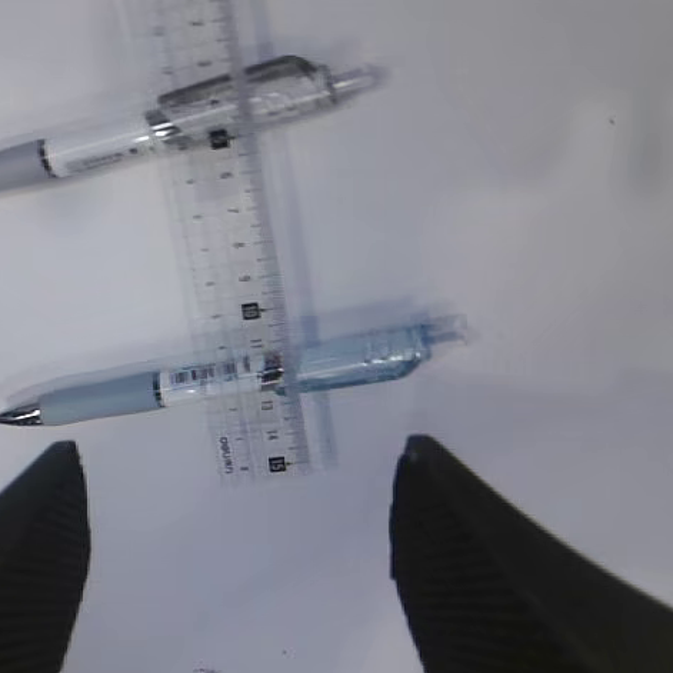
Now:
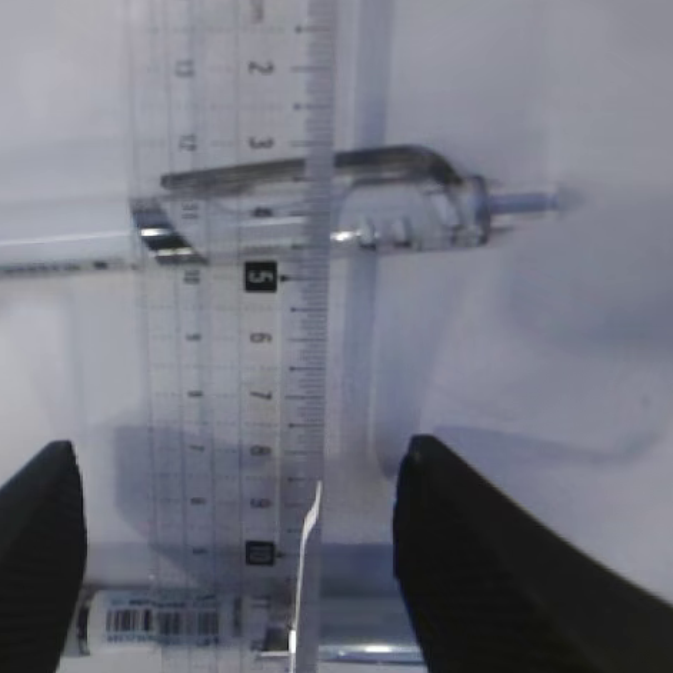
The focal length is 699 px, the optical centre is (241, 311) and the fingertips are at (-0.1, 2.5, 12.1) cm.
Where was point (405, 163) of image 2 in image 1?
[283, 65]
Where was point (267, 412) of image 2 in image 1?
[238, 220]
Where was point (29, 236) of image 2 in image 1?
[94, 139]
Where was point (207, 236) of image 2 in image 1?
[187, 122]
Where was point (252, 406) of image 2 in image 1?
[228, 218]
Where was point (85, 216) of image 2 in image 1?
[121, 124]
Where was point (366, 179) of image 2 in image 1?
[264, 76]
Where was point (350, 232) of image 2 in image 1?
[261, 105]
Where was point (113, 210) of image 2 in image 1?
[136, 120]
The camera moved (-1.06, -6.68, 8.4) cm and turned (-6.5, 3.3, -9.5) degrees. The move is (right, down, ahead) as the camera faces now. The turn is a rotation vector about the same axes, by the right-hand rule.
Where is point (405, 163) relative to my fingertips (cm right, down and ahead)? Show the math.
Same point in image 1: (283, 65)
Lens distortion: small
Corrected for the turn = (283, 65) rotated by (6.5, -3.3, 9.5) degrees = (292, -19)
Shift in y = -19 − 163 = -182 px
Pixels from centre = -19 − 311 = -330 px
Depth = (focal length × move down − pixels from centre × move ahead) ÷ shift = (699 × (-6.68) − (-330) × 8.4) ÷ (-182) = (-4669.32 − (-2772)) ÷ (-182) = -1897.32 ÷ (-182) = 10.4 cm
Right of the camera = (x − centre x) × depth ÷ focal length = (405 − 241) × 10.4 ÷ 699 = 2.4 cm
Down from the camera = (y − centre y) × depth ÷ focal length = (163 − 311) × 10.4 ÷ 699 = -2.2 cm
Offset = (right, down, depth) − fingertips = (2.4, -2.2, 10.4) − (-0.1, 2.5, 12.1) = (2.5, -4.7, -1.7) cm
Is that point where the fingertips would close? no
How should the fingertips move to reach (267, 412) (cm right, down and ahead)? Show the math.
Same point in image 1: (238, 220)
Lens distortion: small
Corrected for the turn = (238, 220) rotated by (6.5, -3.3, 9.5) degrees = (219, 135)
Shift in y = 135 − 412 = -277 px
Pixels from centre = 135 − 311 = -176 px
Depth = (focal length × move down − pixels from centre × move ahead) ÷ shift = (699 × (-6.68) − (-176) × 8.4) ÷ (-277) = (-4669.32 − (-1478.4)) ÷ (-277) = -3190.92 ÷ (-277) = 11.5 cm
Right of the camera = (x − centre x) × depth ÷ focal length = (267 − 241) × 11.5 ÷ 699 = 0.4 cm
Down from the camera = (y − centre y) × depth ÷ focal length = (412 − 311) × 11.5 ÷ 699 = 1.7 cm
Offset = (right, down, depth) − fingertips = (0.4, 1.7, 11.5) − (-0.1, 2.5, 12.1) = (0.5, -0.8, -0.6) cm
Is that point where the fingertips would close? maybe
